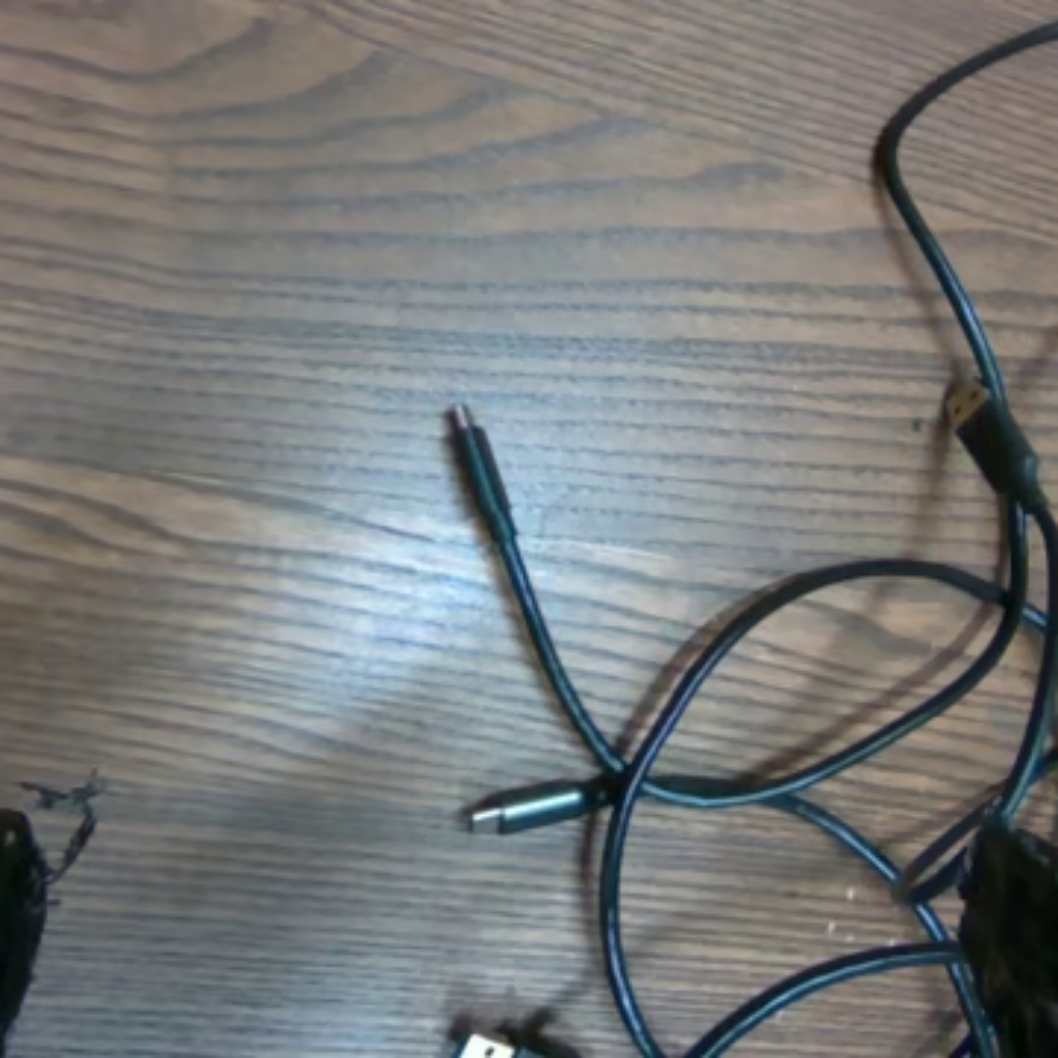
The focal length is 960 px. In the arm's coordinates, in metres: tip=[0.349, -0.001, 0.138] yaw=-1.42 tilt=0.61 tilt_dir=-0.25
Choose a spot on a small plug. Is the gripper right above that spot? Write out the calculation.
Small plug: pixel (980, 421)
Going straight down, the gripper lands at: (360, 722)
Error right in the picture ≈ 0.178 m
Error up in the picture ≈ 0.084 m
Picture right, in the arm's axes = (cos(yaw), sin(yaw)) = (cos(-1.42), sin(-1.42)) = (0.150, -0.989)
Picture up, in the arm's axes = (-sin(yaw), cos(yaw)) = (0.989, 0.150)
Move = error right × picture right + error up × picture up = 0.178 × (0.150, -0.989) + 0.084 × (0.989, 0.150) = (0.110, -0.163) m
New position = tip + move = (0.349, -0.001) + (0.110, -0.163) = (0.459, -0.164) m
Length of the move = √(0.110² + (-0.163)²) = 0.197 m
Lined up (within 0.02 m)? 0.197 ≥ 0.02, so no
